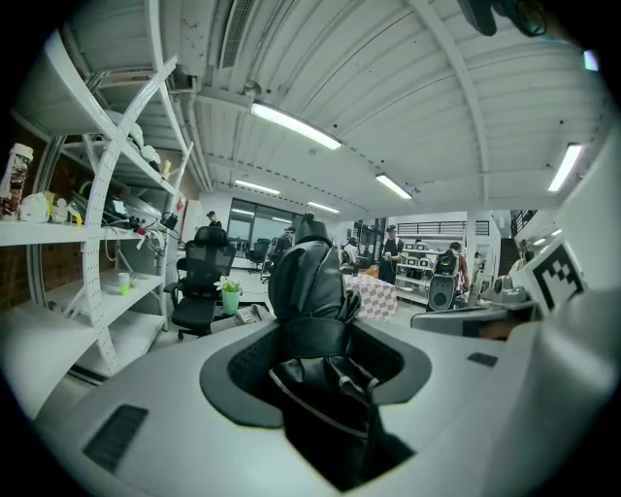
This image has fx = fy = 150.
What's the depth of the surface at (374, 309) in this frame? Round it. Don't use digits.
One hundred fifty-six centimetres
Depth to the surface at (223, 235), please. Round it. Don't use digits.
One hundred thirty-seven centimetres
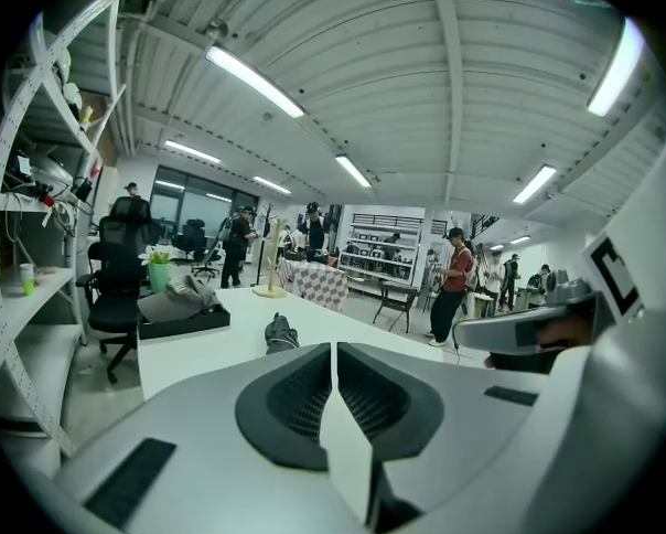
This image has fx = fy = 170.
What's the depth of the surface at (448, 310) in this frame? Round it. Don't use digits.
Two hundred six centimetres
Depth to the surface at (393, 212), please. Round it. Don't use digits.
Four hundred sixty-one centimetres
